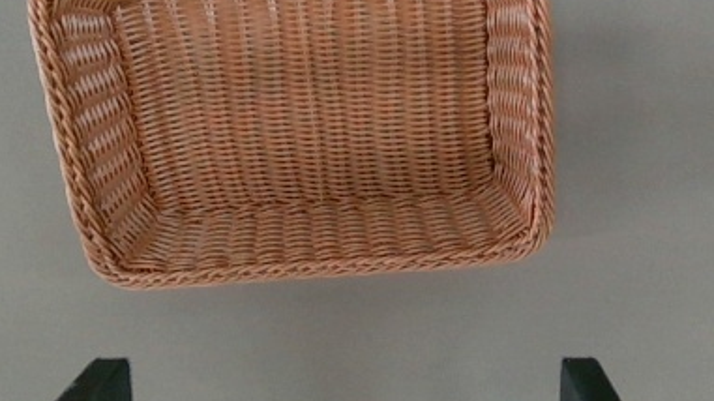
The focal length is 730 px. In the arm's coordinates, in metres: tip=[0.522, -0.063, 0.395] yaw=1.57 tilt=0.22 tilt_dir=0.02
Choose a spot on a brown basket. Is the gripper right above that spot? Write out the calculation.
Brown basket: at (323, 105)
Spot straight below the gripper: (375, 22)
Gap right in the image ~ -0.042 m
Gap up in the image ~ -0.063 m
Image right, in the arm's axes = (cos(yaw), sin(yaw)) = (cos(1.57), sin(1.57)) = (0.001, 1.000)
Image up, in the arm's axes = (-sin(yaw), cos(yaw)) = (-1.000, 0.001)
Move = gap right * image right + gap up * image up = -0.042 * (0.001, 1.000) + (-0.063) * (-1.000, 0.001) = (0.063, -0.042) m
Target = tip + move = (0.522, -0.063) + (0.063, -0.042) = (0.585, -0.105) m
Length of the move = sqrt(0.063**2 + (-0.042)**2) = 0.076 m
Lined up (within 0.02 m)? 0.076 >= 0.02, so no
